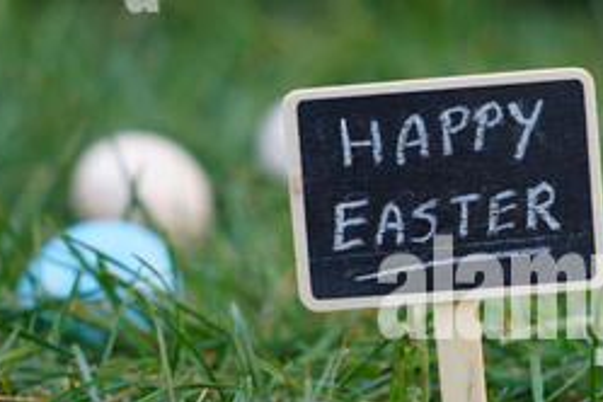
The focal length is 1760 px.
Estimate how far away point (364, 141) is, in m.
0.45
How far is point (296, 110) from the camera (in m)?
0.44
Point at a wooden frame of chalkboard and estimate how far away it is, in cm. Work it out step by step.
Pixel: (439, 170)
Opposite edges: (291, 197), (599, 161)
Span in pixels = √((599 − 291)² + (197 − 161)²) = 310 px
Real span ≈ 7.9 cm
Depth = focal length × real span ÷ span in pixels = 1760 × 7.9 ÷ 310 = 44.9 cm
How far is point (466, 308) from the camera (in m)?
0.45
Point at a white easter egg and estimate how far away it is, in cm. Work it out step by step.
Pixel: (144, 185)
Opposite edges: (76, 165), (211, 207)
Span in pixels = √((211 − 76)² + (207 − 165)²) = 141 px
Real span ≈ 5.4 cm
Depth = focal length × real span ÷ span in pixels = 1760 × 5.4 ÷ 141 = 67.4 cm
